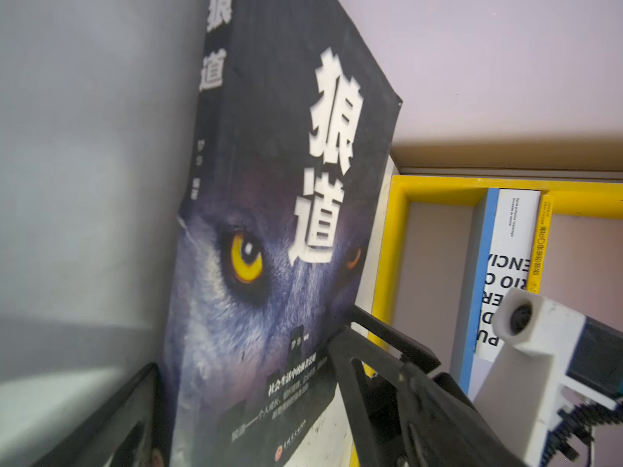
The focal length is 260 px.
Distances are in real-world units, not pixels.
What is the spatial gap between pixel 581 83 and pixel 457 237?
35.0cm

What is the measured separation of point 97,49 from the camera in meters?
0.067

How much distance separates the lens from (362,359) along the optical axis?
0.490 feet

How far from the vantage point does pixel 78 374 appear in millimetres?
74

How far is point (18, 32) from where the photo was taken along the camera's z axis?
53 millimetres

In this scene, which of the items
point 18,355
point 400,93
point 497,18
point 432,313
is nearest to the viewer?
point 18,355

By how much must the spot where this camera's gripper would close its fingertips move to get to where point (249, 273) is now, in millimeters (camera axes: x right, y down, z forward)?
(-12, -36, 2)

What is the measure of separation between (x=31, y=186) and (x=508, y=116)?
1.453 ft

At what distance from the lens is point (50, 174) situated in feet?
0.201

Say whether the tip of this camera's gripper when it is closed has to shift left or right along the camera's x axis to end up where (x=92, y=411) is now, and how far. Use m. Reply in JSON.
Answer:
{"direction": "left", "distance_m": 0.060}

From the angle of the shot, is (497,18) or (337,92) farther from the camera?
(497,18)

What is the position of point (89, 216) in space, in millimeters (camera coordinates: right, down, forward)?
(-66, -5, 71)

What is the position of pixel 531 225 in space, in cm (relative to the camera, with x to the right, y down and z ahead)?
(28.4, -1.0, 37.9)

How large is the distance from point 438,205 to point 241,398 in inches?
23.62

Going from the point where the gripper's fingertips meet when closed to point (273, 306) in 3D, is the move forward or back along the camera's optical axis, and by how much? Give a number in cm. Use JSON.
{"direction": "forward", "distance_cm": 1.9}

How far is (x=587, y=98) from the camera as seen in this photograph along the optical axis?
0.301 meters

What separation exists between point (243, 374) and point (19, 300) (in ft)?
0.240

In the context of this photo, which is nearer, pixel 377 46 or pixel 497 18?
pixel 497 18

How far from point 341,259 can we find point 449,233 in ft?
1.684

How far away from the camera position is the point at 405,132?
1.410ft

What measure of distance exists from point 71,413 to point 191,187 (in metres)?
0.075

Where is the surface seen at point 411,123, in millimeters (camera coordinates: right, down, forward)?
(142, -150, 399)

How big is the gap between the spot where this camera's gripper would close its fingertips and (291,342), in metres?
0.039

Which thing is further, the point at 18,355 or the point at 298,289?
the point at 298,289

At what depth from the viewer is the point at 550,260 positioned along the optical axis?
532 mm

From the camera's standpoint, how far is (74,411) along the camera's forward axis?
0.074 meters

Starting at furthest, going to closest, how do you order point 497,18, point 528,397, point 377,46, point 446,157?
point 446,157, point 377,46, point 497,18, point 528,397
